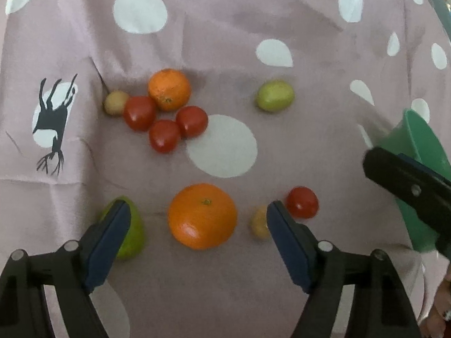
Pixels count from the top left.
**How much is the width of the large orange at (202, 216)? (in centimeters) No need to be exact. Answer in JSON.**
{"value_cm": 4}

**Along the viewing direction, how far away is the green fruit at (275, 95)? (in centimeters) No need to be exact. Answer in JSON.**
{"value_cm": 21}

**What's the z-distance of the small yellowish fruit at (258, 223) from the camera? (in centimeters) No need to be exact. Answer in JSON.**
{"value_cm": 14}

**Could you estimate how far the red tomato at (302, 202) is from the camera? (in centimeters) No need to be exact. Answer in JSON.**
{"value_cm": 15}

